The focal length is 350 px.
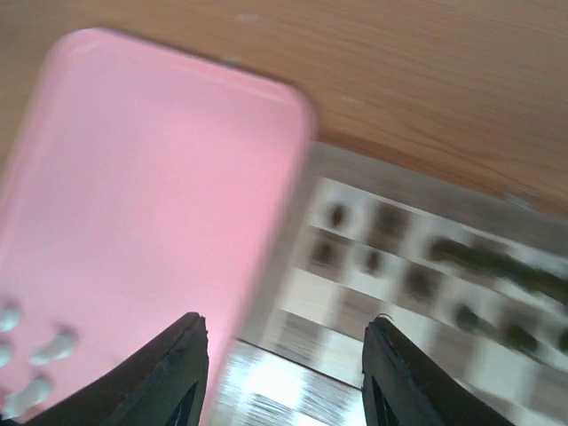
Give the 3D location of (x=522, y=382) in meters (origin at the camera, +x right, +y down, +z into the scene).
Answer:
(0.144, 0.103, 0.208)

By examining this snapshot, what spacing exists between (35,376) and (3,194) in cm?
15.2

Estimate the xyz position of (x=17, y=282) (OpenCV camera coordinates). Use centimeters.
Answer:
(-21.9, 5.8, 28.1)

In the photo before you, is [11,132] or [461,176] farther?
[11,132]

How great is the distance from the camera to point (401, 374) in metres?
0.07

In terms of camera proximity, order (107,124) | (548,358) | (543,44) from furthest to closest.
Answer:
(107,124)
(543,44)
(548,358)

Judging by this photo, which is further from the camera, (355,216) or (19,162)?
(19,162)

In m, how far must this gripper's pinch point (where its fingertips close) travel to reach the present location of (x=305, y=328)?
0.14

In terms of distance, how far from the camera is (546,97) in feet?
0.77

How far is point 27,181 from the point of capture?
28.4cm

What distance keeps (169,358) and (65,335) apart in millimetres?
266

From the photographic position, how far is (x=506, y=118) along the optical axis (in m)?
0.24

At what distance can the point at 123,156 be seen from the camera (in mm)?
276

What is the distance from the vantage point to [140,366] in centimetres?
6.3

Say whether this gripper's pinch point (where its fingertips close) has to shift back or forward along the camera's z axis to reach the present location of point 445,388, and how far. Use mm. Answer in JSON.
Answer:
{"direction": "back", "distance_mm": 36}

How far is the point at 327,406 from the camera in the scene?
223mm

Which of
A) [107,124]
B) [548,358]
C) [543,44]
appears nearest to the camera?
[548,358]

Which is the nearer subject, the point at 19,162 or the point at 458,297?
the point at 458,297

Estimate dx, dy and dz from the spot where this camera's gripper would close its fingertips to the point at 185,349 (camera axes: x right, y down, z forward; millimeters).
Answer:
(-22, -4, -21)

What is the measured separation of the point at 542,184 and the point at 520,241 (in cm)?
4.7

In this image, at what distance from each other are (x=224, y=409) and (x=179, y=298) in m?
0.08

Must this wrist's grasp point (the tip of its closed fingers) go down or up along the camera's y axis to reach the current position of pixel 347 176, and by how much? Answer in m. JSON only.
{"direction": "up", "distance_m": 0.058}

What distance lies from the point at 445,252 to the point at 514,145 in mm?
91

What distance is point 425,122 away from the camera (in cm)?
24.5

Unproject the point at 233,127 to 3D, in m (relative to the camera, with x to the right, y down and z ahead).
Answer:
(-0.039, -0.065, 0.265)

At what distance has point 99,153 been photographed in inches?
10.98

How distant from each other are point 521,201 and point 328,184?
129mm
